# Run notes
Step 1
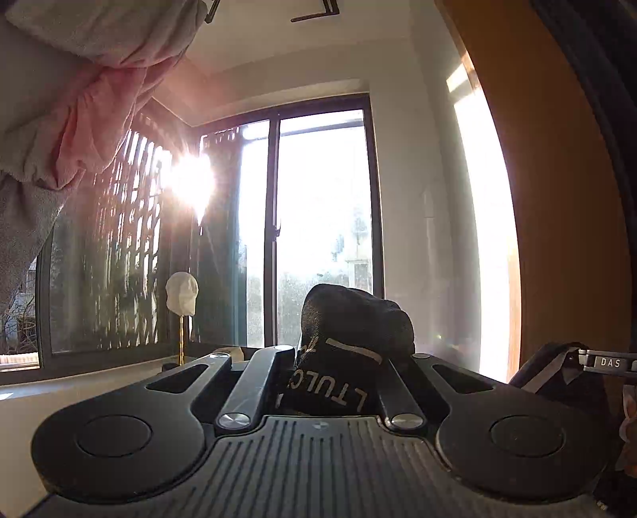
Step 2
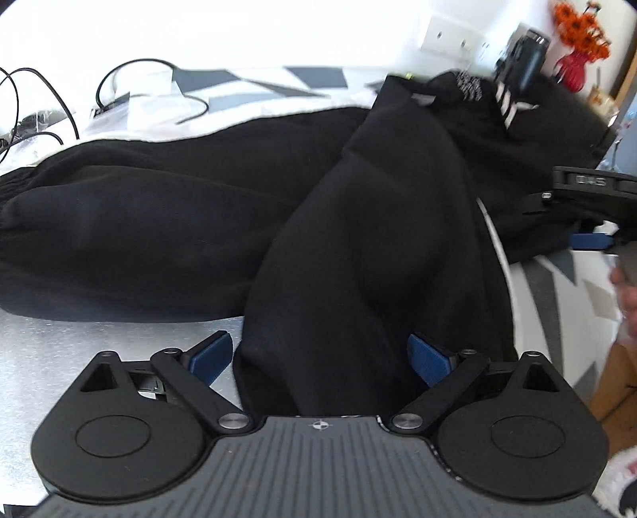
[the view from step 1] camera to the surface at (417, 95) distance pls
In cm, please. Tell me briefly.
109.2 cm.
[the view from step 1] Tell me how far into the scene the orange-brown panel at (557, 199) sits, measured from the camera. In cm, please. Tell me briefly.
39.9 cm.
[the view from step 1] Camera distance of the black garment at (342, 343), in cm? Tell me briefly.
Close to 9.1 cm.
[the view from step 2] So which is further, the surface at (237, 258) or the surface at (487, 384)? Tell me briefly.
The surface at (237, 258), I'd say.
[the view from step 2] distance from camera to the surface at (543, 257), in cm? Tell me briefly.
Roughly 23.6 cm from the viewpoint.
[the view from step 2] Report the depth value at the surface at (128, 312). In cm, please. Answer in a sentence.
That's 14.5 cm.
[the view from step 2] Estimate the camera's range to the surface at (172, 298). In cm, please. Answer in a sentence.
The surface at (172, 298) sits about 15.7 cm away.
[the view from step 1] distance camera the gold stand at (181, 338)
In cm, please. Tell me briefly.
Close to 119.3 cm.
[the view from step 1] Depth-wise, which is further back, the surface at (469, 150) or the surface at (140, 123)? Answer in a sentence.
It's the surface at (140, 123).
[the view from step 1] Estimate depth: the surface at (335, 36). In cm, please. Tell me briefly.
Estimated at 116.0 cm.
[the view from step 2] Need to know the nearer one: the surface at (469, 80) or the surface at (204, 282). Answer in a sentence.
The surface at (204, 282) is nearer the lens.
